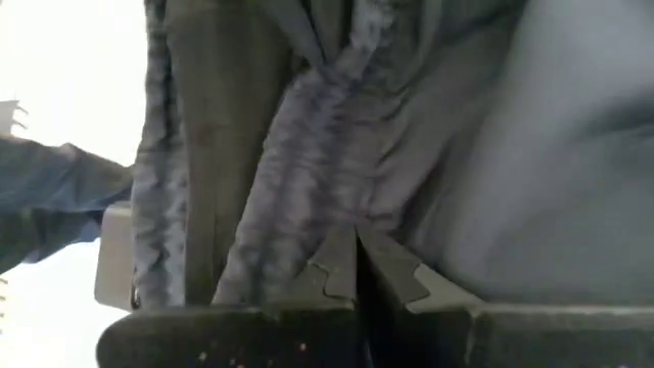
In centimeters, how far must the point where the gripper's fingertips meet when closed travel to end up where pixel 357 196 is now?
1.4

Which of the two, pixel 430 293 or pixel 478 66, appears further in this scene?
pixel 478 66

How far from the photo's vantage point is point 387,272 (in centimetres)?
7.2

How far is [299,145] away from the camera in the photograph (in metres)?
0.110

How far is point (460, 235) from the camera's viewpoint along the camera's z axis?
10.0 centimetres

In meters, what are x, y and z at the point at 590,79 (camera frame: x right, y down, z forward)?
(0.073, -0.029, 0.090)

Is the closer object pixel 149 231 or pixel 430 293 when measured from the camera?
pixel 430 293

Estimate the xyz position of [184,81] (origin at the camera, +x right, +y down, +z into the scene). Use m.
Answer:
(-0.049, -0.036, 0.116)

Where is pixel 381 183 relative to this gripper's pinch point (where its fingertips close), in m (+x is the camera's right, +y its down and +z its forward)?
(0.009, -0.019, 0.003)

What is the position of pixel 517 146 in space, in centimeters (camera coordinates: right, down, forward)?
(5.7, -1.1, 9.6)

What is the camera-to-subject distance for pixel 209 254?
11.7 cm

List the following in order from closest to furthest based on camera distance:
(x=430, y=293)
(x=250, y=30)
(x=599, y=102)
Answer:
(x=430, y=293) < (x=599, y=102) < (x=250, y=30)

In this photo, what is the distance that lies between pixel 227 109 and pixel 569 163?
0.354ft

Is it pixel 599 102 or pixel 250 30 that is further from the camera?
pixel 250 30

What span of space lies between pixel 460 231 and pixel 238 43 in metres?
0.098

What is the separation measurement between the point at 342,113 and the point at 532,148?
0.191 feet

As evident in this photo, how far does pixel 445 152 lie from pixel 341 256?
0.183 feet

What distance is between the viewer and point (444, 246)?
0.337ft

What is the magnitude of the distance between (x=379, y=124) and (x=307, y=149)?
0.088ft

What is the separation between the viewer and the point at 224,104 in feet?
0.389

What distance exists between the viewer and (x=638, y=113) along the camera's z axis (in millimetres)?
85

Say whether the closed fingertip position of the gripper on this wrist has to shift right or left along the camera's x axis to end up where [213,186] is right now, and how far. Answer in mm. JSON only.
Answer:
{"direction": "left", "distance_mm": 50}

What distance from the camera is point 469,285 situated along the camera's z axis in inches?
3.76

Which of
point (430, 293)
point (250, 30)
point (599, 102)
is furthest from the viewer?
point (250, 30)

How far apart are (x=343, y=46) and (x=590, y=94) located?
0.071m

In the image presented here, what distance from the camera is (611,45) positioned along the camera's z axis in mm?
90
